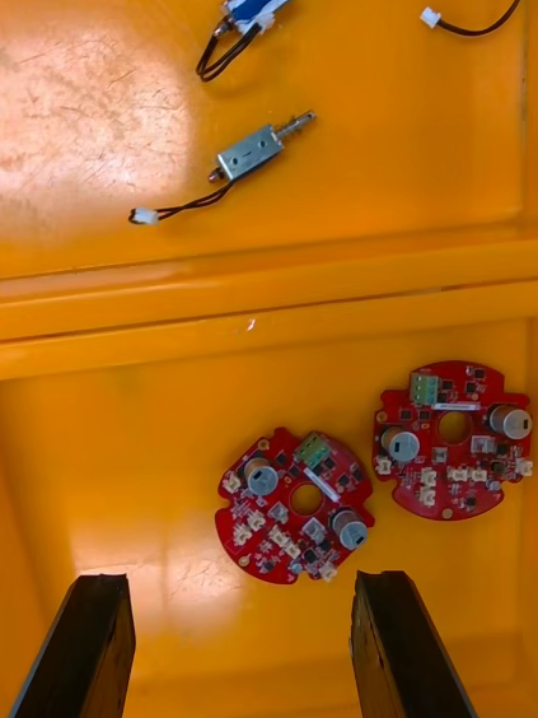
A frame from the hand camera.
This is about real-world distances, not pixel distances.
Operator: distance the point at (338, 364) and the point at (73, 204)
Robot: About 0.16 meters, straight-line.
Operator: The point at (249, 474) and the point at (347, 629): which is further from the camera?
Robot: the point at (347, 629)
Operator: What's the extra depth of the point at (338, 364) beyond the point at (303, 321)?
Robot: Close to 0.07 meters.
